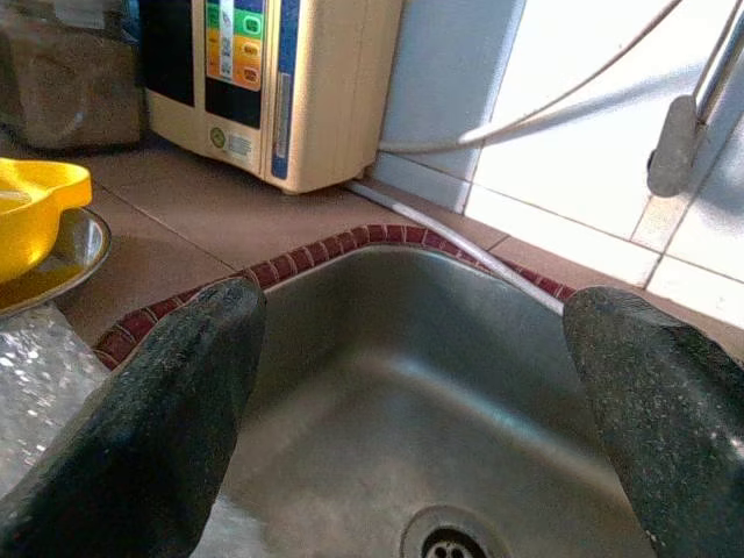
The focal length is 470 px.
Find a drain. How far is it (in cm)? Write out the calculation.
Location: (443, 531)
Endpoints: (405, 531), (492, 531)
Apparent span = 492 - 405 = 87 px
Physical span ~ 7.0 cm
Distance from the camera = focal length * physical span / apparent span = 470 * 7.0 / 87 = 37.8 cm
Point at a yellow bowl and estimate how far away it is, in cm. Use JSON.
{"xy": [42, 180], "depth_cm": 28.2}
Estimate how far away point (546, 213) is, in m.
0.452
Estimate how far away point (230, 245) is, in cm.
35.6
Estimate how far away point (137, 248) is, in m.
0.327
